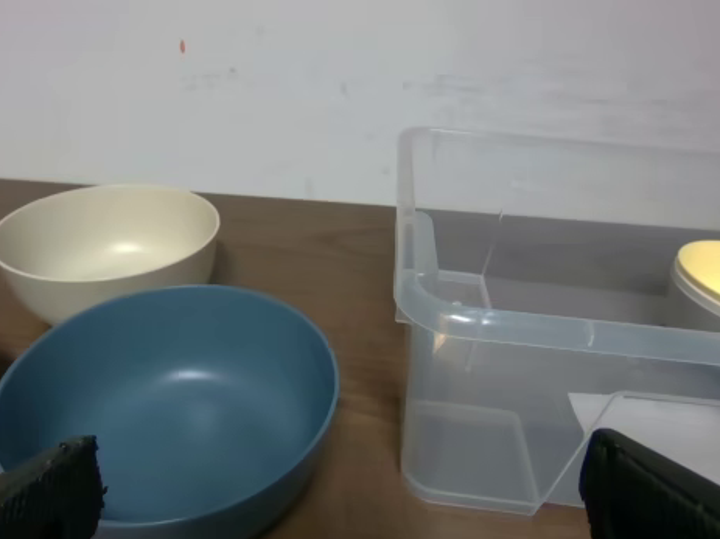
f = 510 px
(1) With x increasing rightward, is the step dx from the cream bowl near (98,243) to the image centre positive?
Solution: yes
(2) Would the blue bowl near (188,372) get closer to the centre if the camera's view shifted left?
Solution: yes
